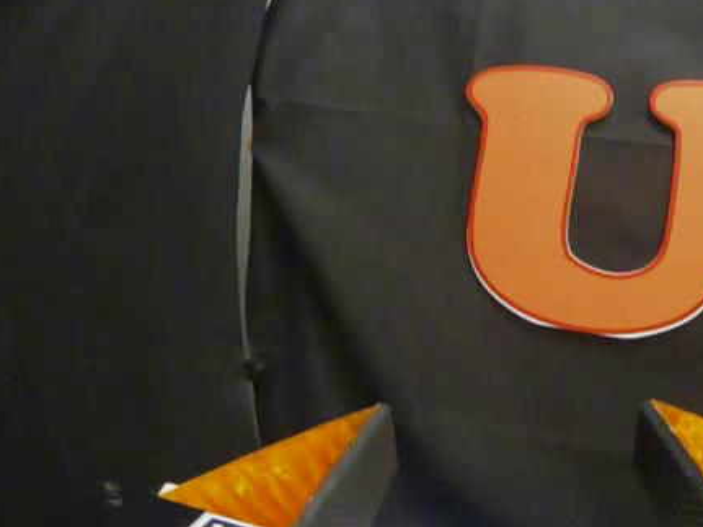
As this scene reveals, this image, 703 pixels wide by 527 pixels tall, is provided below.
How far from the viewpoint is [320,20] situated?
57.6 centimetres

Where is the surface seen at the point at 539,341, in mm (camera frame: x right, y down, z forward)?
(176, 90, 480)

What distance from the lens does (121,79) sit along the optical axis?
1.646 ft

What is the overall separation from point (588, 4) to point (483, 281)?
13.56 inches

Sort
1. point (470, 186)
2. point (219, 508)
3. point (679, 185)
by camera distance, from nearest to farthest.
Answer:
point (219, 508), point (679, 185), point (470, 186)

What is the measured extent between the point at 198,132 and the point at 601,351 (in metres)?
0.504

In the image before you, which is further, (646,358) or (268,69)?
(268,69)

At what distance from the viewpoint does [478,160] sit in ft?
1.666

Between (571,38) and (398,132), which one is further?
(398,132)

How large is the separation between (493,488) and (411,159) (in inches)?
16.47

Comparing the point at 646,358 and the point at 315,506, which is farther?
the point at 646,358

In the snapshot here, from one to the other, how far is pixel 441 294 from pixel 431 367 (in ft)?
0.297

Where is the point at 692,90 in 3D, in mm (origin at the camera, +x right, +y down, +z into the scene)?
(309, -181, 381)

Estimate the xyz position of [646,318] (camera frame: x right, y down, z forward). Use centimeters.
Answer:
(26.5, 6.7, 42.4)

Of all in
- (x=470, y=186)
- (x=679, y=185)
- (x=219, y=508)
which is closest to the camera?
(x=219, y=508)

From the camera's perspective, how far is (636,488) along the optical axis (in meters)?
0.439

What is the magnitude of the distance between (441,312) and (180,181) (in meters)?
0.331

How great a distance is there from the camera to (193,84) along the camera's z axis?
55.4 cm

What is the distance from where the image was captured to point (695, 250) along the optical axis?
39.6cm

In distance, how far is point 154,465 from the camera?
1.946ft

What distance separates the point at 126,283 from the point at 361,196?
293 mm

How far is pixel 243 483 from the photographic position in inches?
4.49

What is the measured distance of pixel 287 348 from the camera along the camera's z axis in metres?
0.651
